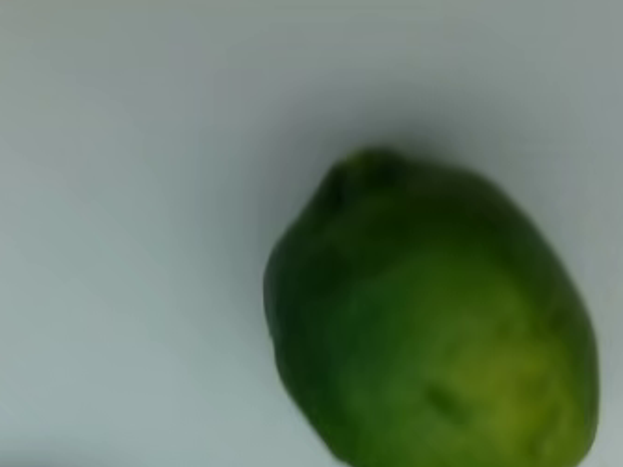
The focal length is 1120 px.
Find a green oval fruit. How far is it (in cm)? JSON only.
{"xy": [431, 325], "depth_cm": 22.2}
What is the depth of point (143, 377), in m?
0.29
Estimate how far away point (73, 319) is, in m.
0.29
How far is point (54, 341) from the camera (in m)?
0.29
